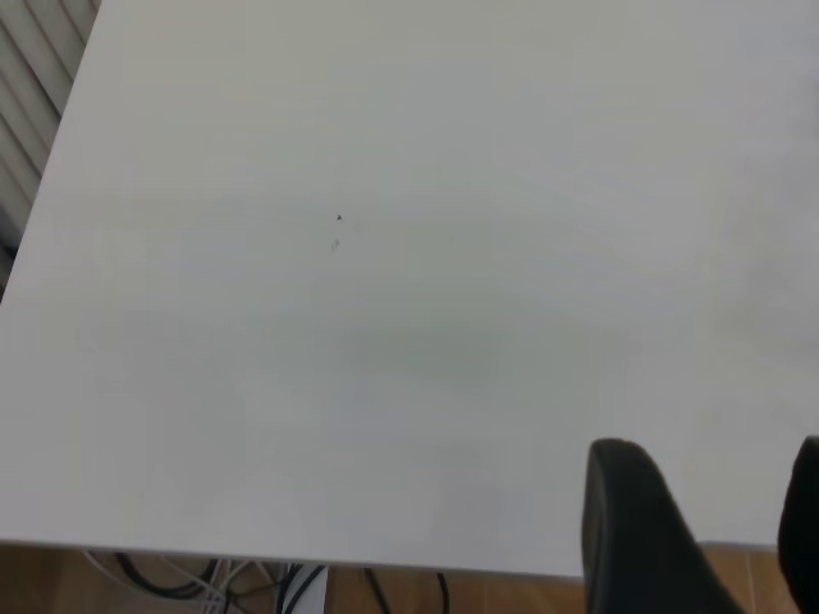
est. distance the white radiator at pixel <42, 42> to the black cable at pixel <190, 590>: 790 millimeters
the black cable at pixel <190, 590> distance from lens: 1175 millimeters
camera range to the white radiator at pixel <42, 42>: 759 millimeters
